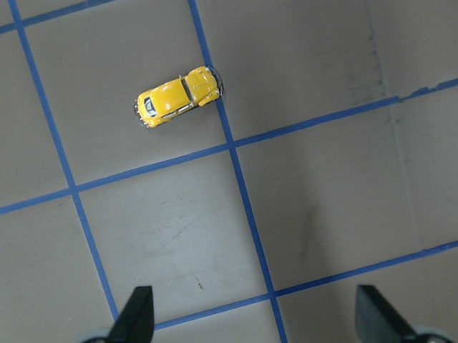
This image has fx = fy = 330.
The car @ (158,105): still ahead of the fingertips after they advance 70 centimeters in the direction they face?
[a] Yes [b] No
b
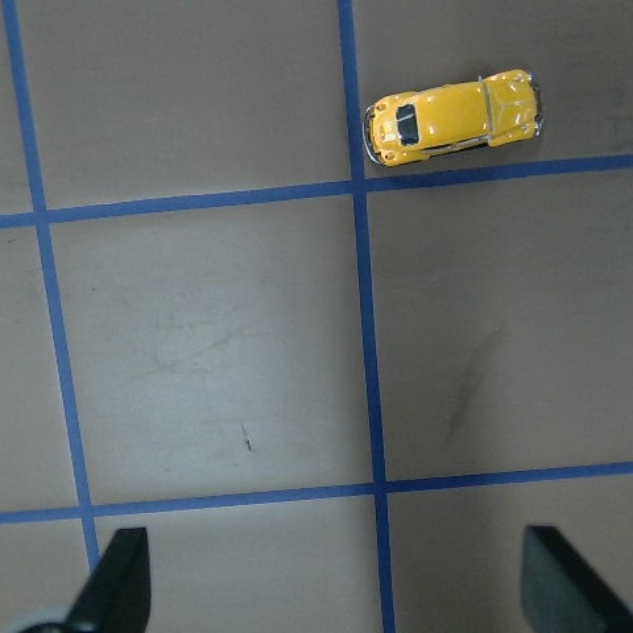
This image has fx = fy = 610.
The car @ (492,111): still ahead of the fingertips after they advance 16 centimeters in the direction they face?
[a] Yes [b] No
a
